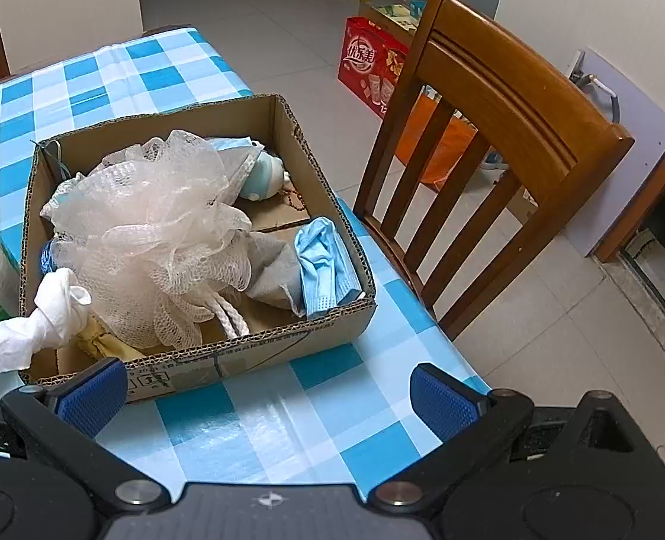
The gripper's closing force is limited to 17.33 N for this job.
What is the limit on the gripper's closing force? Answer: The gripper's closing force is limited to 17.33 N.
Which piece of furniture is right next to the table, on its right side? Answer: A wooden chair
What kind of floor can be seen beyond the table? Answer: It is a floor of pale, light-coloured tiles.
How far into the scene is the spot at 493,93, counting from the camera? No need to be exact. Answer: Approx. 55 cm.
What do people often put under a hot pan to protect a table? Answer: A trivet or heatproof mat
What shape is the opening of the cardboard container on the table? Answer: It is roughly rectangular.
